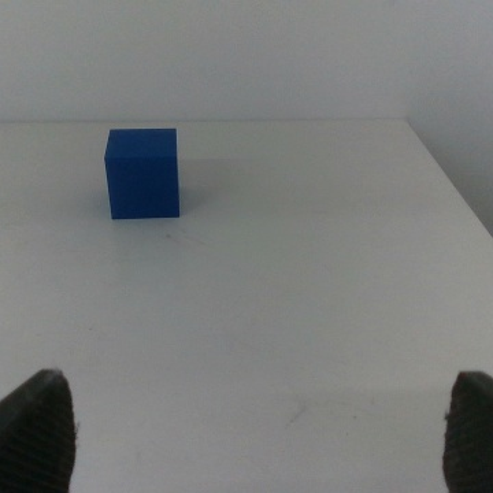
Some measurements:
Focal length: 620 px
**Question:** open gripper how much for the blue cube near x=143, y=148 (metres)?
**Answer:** Close to 0.050 m.

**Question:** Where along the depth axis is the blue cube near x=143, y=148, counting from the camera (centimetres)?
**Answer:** That's 45.4 cm.

